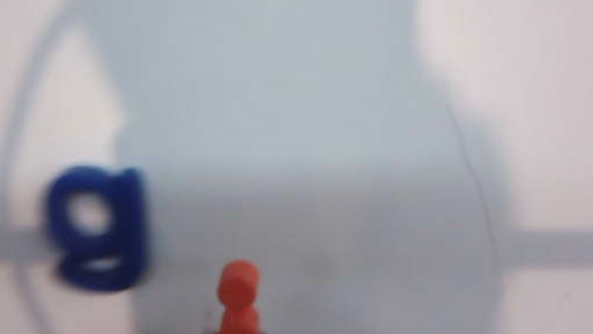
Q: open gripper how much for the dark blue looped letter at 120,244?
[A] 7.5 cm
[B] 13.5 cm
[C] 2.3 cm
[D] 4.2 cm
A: [C]
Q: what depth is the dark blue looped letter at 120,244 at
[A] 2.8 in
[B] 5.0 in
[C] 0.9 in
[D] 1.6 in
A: [B]
